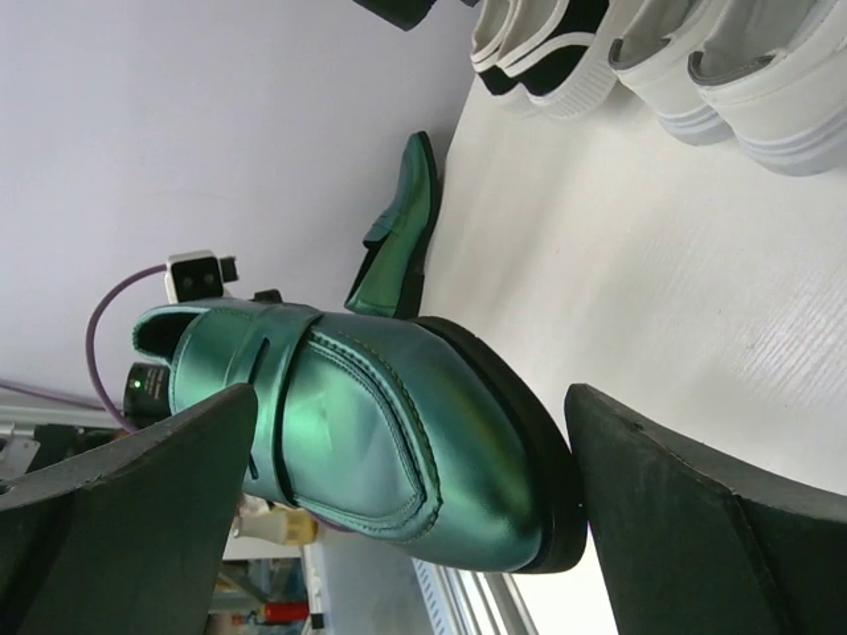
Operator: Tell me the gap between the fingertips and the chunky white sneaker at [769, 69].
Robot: 21.1 centimeters
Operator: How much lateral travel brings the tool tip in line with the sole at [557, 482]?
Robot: right 3.7 centimeters
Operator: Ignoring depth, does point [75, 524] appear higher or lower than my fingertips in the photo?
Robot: lower
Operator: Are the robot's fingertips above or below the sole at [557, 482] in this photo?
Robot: above
